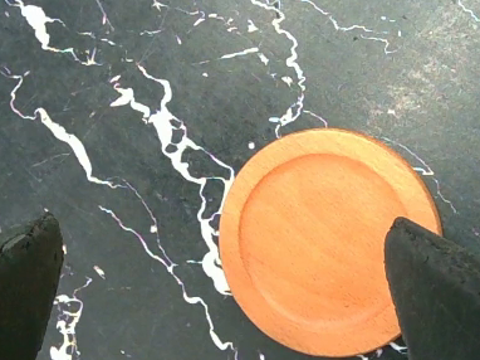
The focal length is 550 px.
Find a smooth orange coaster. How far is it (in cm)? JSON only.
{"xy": [323, 190], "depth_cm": 21.7}
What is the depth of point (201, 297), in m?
0.24
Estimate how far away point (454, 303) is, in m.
0.11
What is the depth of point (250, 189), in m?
0.23
